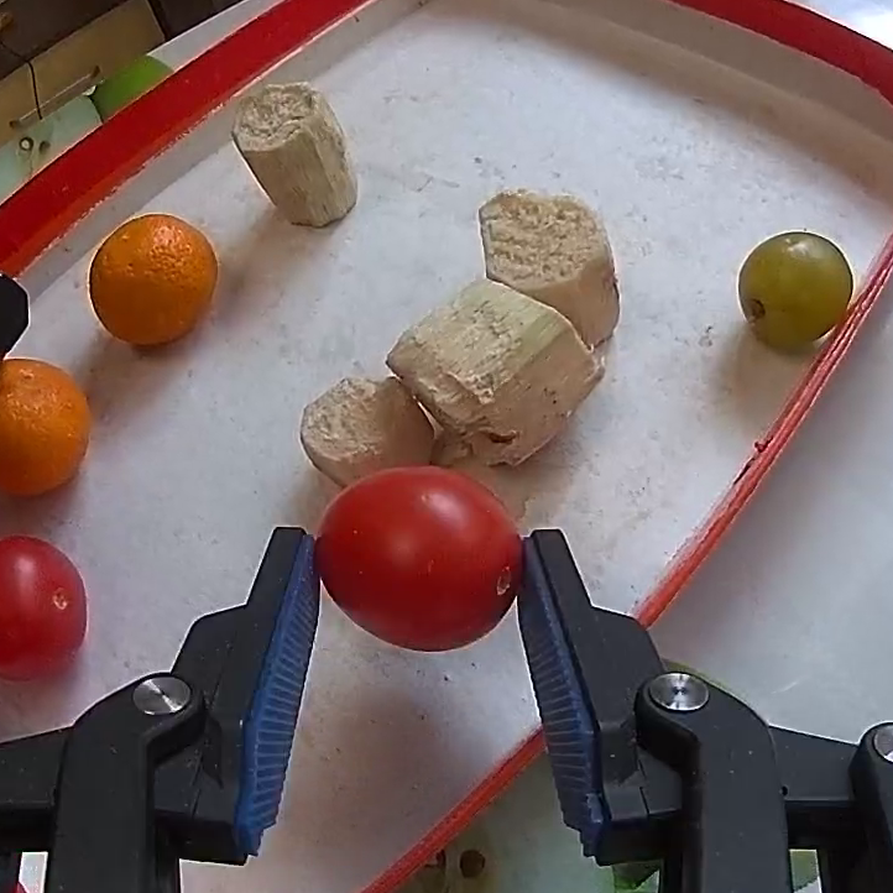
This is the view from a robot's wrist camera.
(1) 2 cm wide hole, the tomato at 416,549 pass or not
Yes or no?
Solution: No
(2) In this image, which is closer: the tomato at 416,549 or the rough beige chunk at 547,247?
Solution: The tomato
